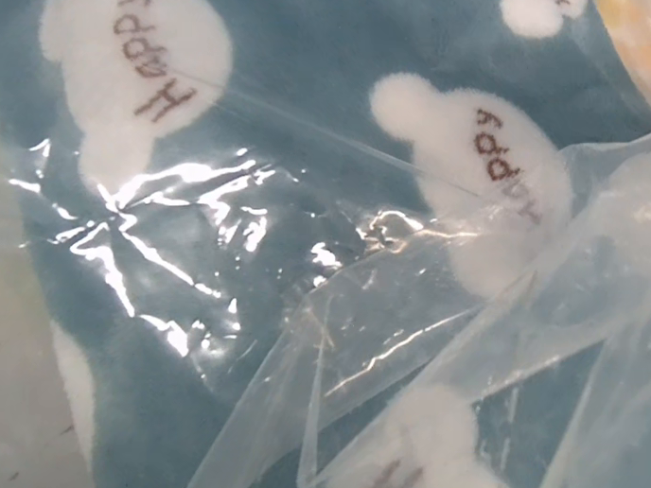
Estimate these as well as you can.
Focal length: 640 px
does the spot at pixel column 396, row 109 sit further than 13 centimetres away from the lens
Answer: Yes
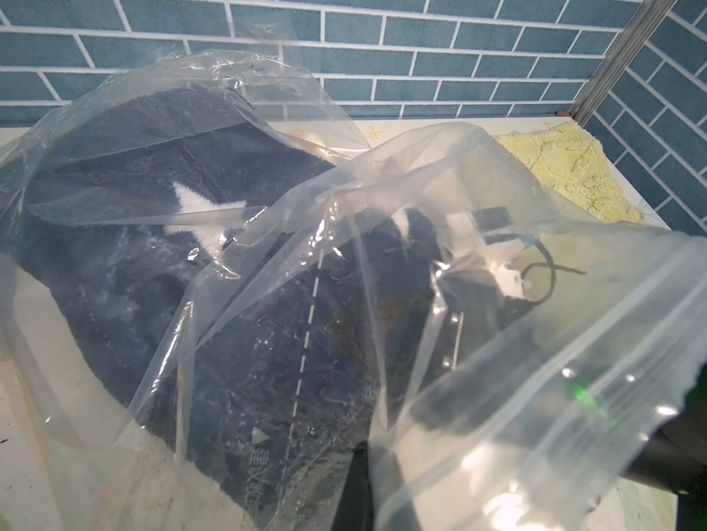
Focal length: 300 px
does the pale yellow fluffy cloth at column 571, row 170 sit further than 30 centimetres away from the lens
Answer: Yes
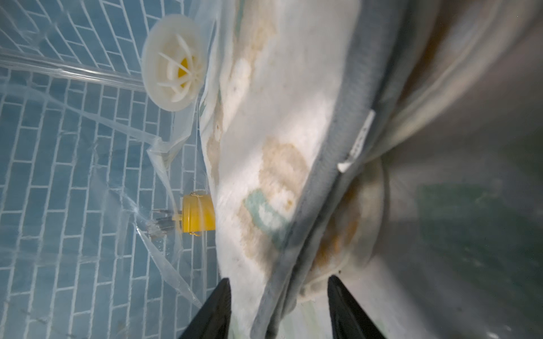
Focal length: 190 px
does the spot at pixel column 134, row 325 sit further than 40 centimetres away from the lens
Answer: Yes
